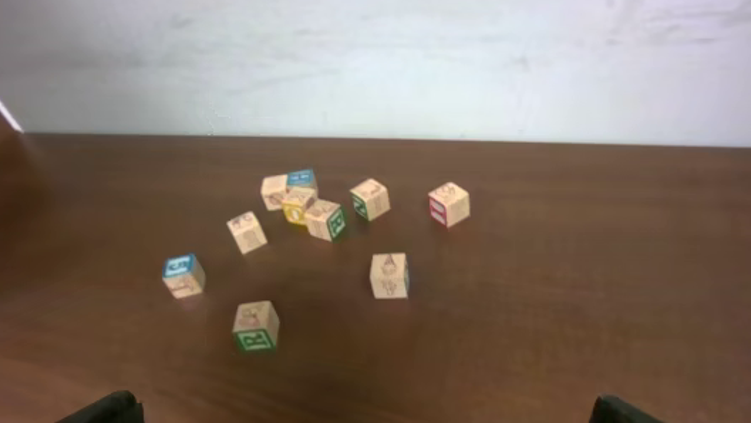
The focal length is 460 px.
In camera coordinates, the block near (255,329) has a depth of 39 cm.
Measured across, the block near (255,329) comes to 4 cm.
